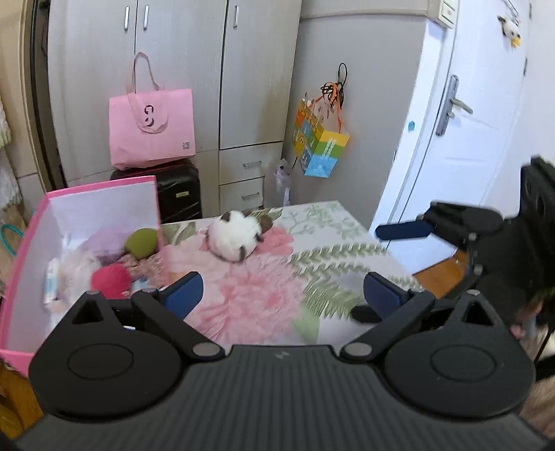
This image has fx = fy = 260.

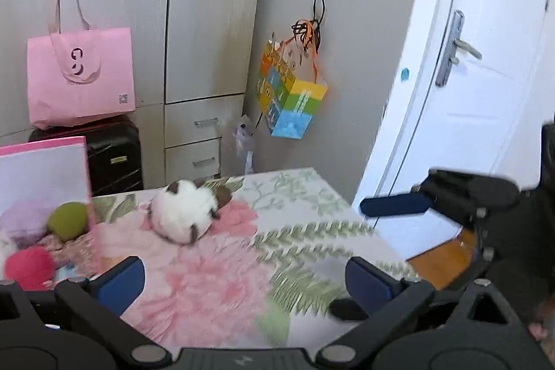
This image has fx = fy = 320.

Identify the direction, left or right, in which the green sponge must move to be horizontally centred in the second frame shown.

right

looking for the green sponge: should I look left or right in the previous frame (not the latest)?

left

